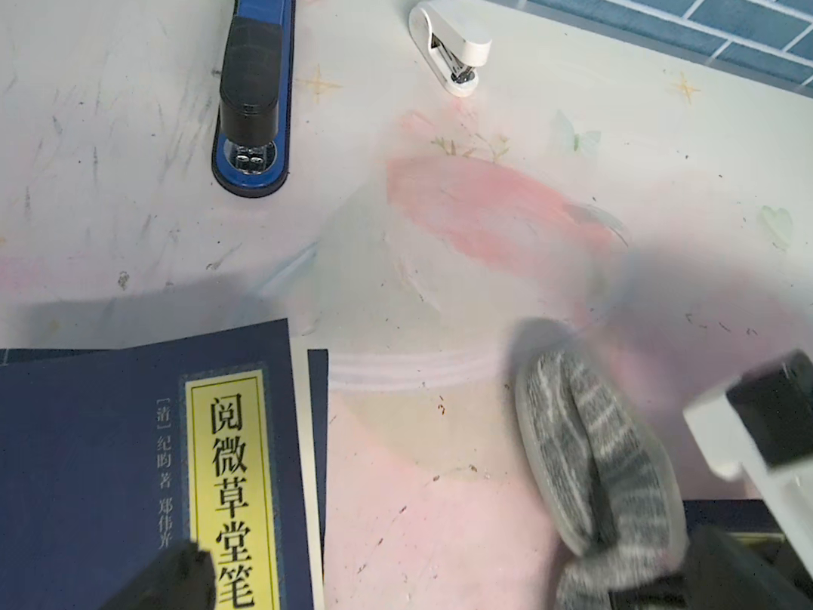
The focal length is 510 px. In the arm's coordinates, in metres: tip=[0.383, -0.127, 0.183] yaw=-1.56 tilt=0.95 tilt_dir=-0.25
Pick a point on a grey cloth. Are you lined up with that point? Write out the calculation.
Grey cloth: at (598, 460)
Where the gripper would land if it went straight down: (327, 522)
Gap right in the picture ≈ 0.140 m
Gap up in the picture ≈ 0.026 m
Picture right, in the arm's axes = (cos(yaw), sin(yaw)) = (cos(-1.56), sin(-1.56)) = (0.011, -1.000)
Picture up, in the arm's axes = (-sin(yaw), cos(yaw)) = (1.000, 0.011)
Move = gap right × picture right + gap up × picture up = 0.140 × (0.011, -1.000) + 0.026 × (1.000, 0.011) = (0.028, -0.140) m
Goal = tip + move = (0.383, -0.127) + (0.028, -0.140) = (0.411, -0.267) m
Distance to move = √(0.028² + (-0.140)²) = 0.143 m
Lined up (within 0.02 m)? 0.143 ≥ 0.02, so no
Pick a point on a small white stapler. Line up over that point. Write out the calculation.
Small white stapler: at (452, 39)
Where the gripper would land if it went straight down: (327, 522)
Gap right in the picture ≈ 0.051 m
Gap up in the picture ≈ 0.268 m
Picture right, in the arm's axes = (cos(yaw), sin(yaw)) = (cos(-1.56), sin(-1.56)) = (0.011, -1.000)
Picture up, in the arm's axes = (-sin(yaw), cos(yaw)) = (1.000, 0.011)
Move = gap right × picture right + gap up × picture up = 0.051 × (0.011, -1.000) + 0.268 × (1.000, 0.011) = (0.269, -0.048) m
Goal = tip + move = (0.383, -0.127) + (0.269, -0.048) = (0.652, -0.175) m
Distance to move = √(0.269² + (-0.048)²) = 0.273 m
Lined up already (within 0.02 m)? 0.273 ≥ 0.02, so no
